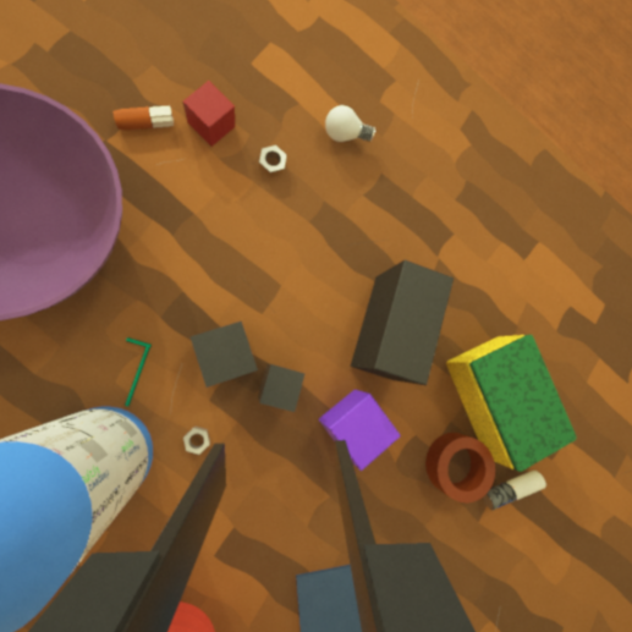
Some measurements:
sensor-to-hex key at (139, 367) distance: 10 inches.
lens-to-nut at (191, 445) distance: 10 inches.
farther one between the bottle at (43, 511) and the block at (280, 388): The block.
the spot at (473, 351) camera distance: 12 inches.
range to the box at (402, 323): 10 inches.
